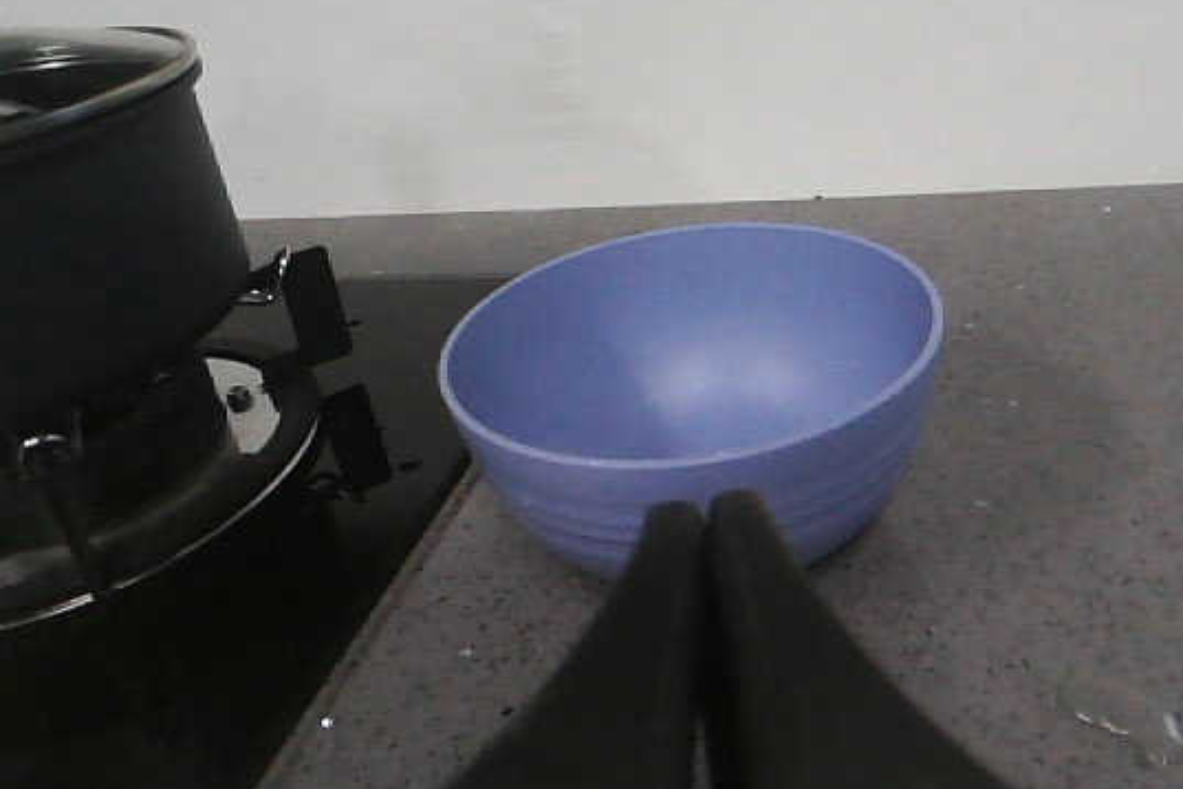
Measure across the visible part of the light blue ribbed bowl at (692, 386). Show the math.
True size ~ 13.0 cm
Edges: (449, 412), (933, 385)
Size in the image = sqrt((933 - 449)**2 + (412 - 385)**2) = 485 px
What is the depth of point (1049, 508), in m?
0.34
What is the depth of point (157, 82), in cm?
34.5
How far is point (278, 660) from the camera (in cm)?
31.6
